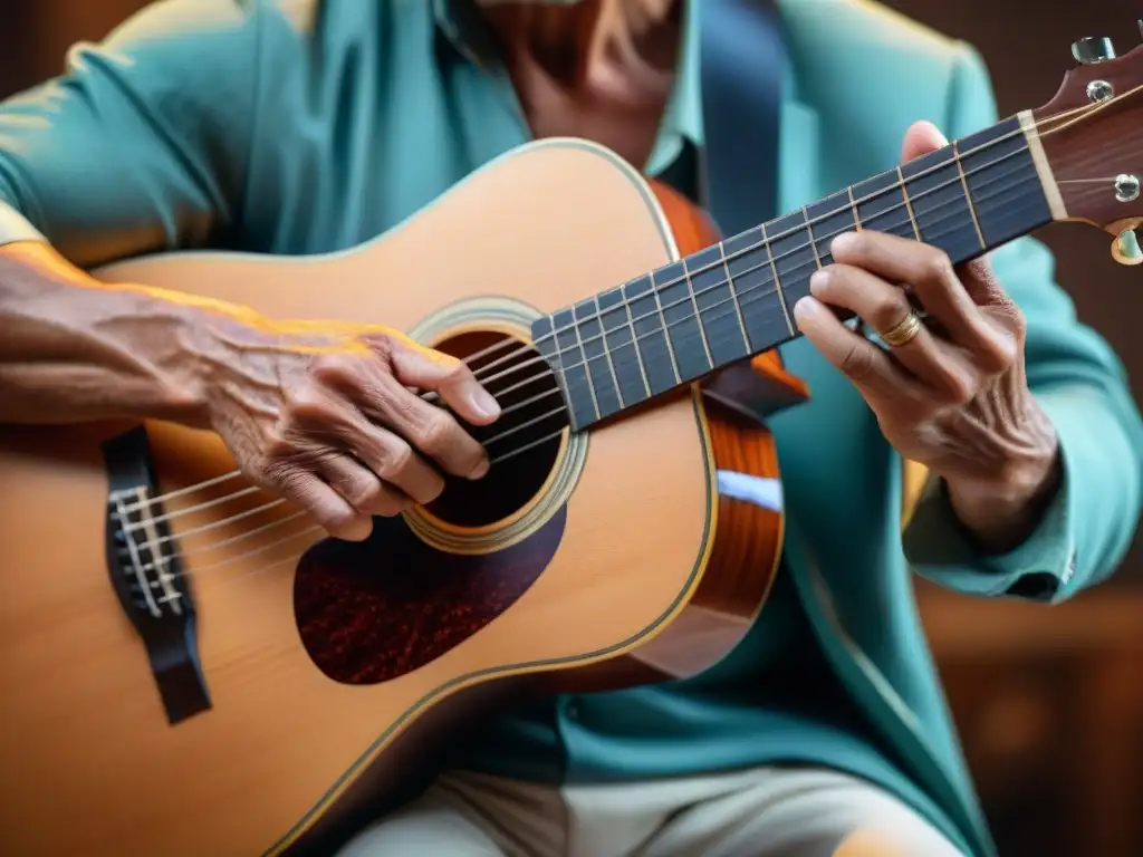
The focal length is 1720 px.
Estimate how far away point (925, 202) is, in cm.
88.9
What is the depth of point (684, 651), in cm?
99.7
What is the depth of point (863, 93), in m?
1.208
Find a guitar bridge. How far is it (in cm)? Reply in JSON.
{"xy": [151, 575], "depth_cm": 108.9}
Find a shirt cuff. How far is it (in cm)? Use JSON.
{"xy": [1004, 569], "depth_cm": 103.3}
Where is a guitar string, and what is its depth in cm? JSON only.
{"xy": [743, 250], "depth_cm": 94.5}
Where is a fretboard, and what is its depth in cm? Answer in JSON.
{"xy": [779, 273], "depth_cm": 93.4}
